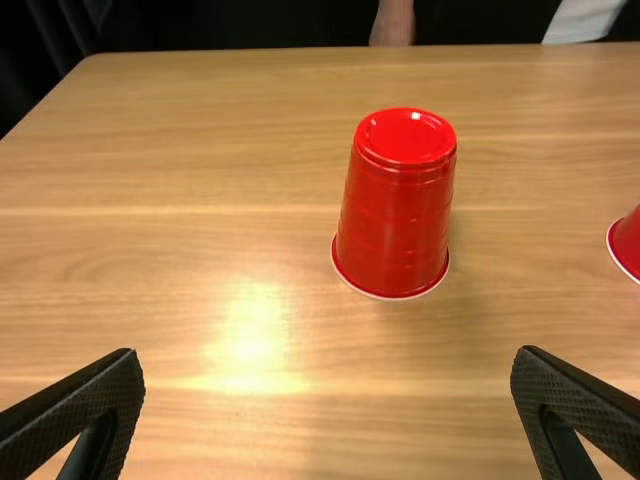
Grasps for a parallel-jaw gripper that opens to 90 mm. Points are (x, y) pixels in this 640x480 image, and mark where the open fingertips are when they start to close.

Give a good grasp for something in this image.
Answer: [[331, 176], [470, 193]]

